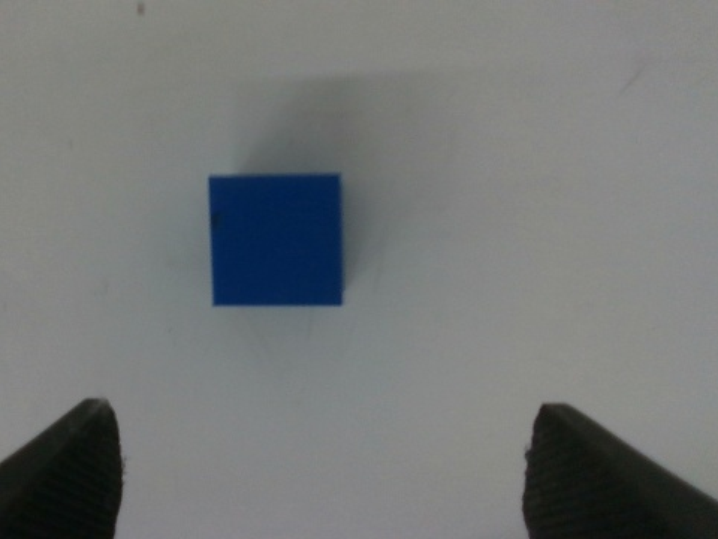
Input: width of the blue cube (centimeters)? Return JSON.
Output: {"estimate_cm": 5.2}
